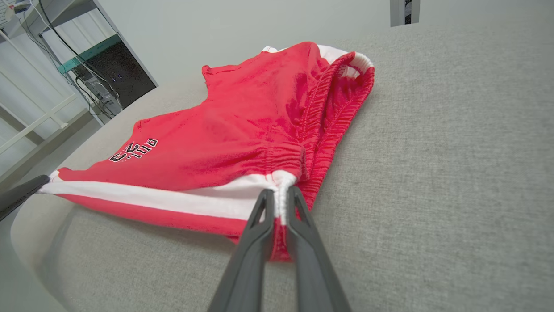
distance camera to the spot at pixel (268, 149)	149 mm
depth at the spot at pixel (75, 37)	2034 mm
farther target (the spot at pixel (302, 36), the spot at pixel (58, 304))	the spot at pixel (302, 36)
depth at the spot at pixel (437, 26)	281 mm
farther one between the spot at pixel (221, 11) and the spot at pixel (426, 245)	the spot at pixel (221, 11)
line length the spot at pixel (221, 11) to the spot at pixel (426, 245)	803 mm
